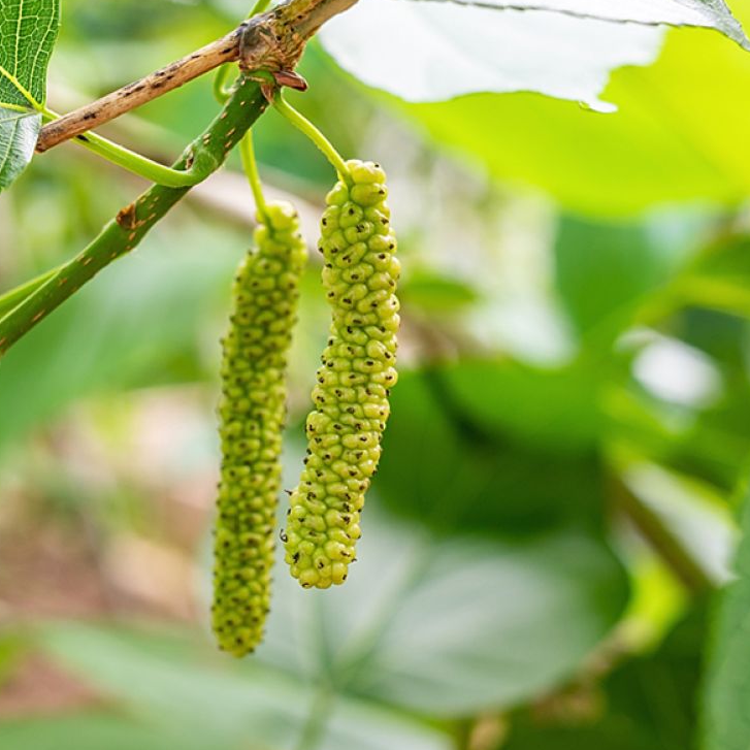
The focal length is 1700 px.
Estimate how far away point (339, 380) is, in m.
0.29
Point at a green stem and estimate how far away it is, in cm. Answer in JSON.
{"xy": [100, 246], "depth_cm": 29.2}
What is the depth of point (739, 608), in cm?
31.7
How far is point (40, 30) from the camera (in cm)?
28.4
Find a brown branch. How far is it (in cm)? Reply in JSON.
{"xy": [236, 45], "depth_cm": 27.7}
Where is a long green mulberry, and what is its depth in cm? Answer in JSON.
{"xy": [253, 428], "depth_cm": 33.1}
